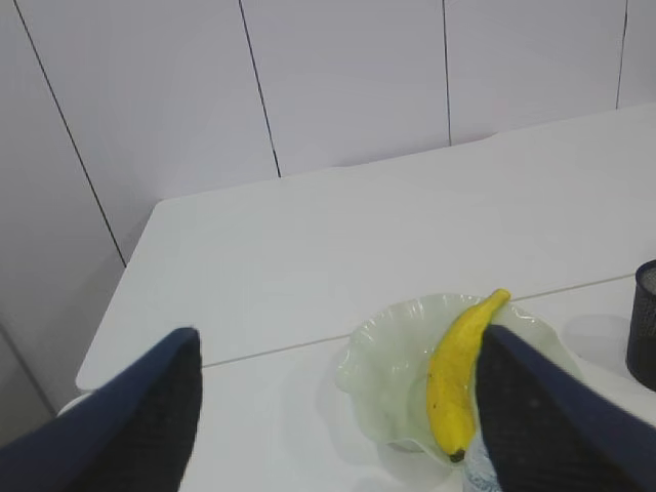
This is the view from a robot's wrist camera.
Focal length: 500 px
Point to a banana, then give the depth in meters. Format: JSON

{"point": [458, 374], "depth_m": 0.475}

